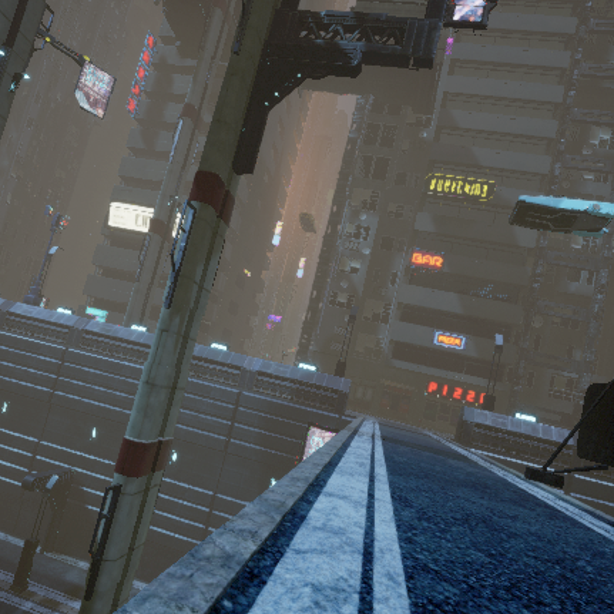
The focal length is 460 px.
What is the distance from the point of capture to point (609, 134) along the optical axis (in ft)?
129

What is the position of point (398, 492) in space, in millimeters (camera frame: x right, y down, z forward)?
(1074, 2205, 5300)

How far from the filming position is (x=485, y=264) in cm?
3555

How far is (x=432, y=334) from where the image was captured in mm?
34992

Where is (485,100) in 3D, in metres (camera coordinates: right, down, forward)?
(14.42, -16.64, 38.70)

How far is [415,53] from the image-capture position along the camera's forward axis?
16.3 m

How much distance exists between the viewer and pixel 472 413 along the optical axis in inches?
992

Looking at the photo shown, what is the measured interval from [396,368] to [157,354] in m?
24.8

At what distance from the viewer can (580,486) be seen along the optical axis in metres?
22.9

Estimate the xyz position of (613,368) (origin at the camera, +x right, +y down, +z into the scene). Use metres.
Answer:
(25.06, 5.15, 37.91)

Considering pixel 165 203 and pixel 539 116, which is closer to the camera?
pixel 165 203

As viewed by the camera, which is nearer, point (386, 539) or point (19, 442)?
point (386, 539)

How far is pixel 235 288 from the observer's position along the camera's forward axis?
157 feet

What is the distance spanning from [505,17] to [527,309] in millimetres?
24309

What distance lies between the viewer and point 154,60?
152 feet

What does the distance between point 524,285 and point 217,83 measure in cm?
3335

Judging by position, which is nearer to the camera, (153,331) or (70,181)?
(153,331)

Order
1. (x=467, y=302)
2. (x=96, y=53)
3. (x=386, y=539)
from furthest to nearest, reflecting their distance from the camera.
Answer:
1. (x=96, y=53)
2. (x=467, y=302)
3. (x=386, y=539)

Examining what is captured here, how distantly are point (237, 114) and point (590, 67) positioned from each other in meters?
36.5

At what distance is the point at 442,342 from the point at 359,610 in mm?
34122

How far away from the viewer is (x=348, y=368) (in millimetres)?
38334

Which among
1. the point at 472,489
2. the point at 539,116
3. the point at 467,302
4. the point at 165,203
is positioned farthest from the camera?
the point at 539,116

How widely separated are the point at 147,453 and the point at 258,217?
39.2 meters
